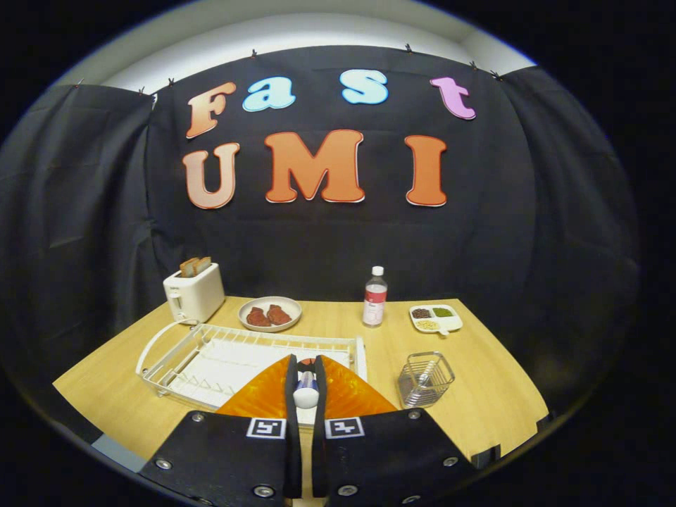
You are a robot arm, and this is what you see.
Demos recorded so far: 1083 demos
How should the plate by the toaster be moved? keep it level so the food stays on
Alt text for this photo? A gripper's view of a wooden table with kitchen items in front of a black curtain with colourful letters.
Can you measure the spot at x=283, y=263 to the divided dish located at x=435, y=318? Approx. 0.567 meters
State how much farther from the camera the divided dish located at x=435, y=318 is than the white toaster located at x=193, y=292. Approx. 0.086 meters
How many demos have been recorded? 1083 demos
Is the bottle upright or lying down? upright
